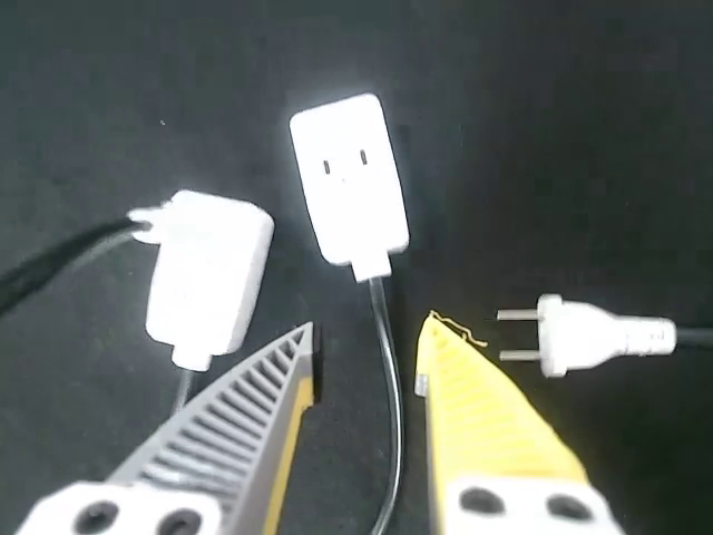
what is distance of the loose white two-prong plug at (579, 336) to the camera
around 16.7 cm
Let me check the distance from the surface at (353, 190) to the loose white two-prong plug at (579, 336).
around 8.9 cm
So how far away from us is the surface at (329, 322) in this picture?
around 18.0 cm
